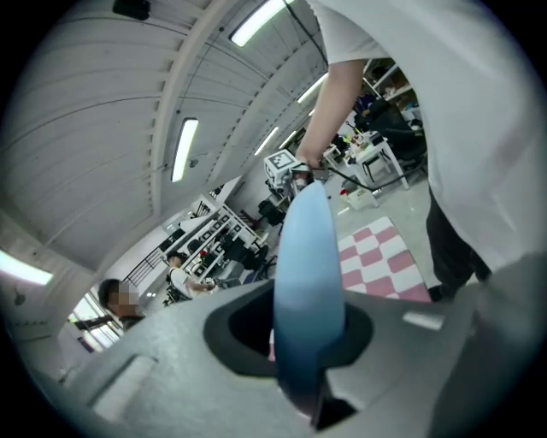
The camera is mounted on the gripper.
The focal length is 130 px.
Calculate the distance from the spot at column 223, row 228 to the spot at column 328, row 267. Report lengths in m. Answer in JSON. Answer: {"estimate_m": 3.56}
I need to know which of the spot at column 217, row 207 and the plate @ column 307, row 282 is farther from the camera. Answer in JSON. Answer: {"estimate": "spot at column 217, row 207"}
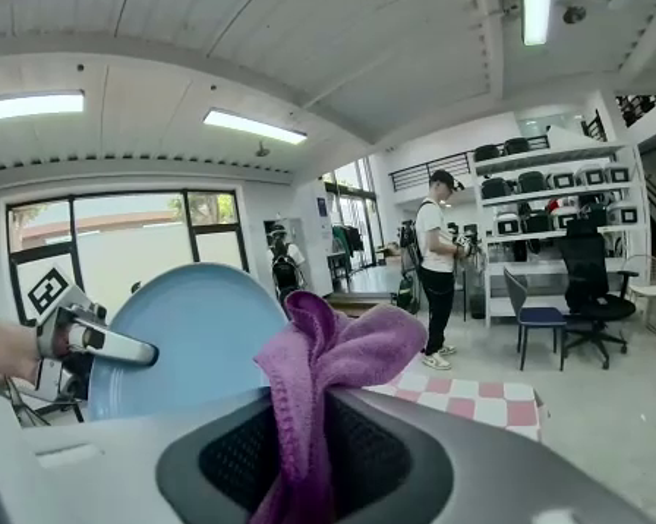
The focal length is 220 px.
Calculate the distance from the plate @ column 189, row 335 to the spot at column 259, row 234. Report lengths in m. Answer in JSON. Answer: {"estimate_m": 3.85}
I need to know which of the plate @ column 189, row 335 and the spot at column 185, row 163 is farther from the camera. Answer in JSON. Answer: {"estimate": "spot at column 185, row 163"}
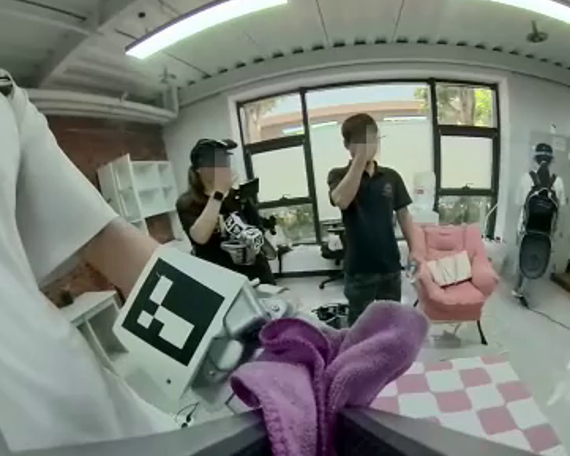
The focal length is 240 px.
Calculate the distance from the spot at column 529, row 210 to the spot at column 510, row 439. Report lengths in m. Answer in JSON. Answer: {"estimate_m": 2.32}
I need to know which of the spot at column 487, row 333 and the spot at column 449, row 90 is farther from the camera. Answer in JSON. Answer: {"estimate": "spot at column 449, row 90"}
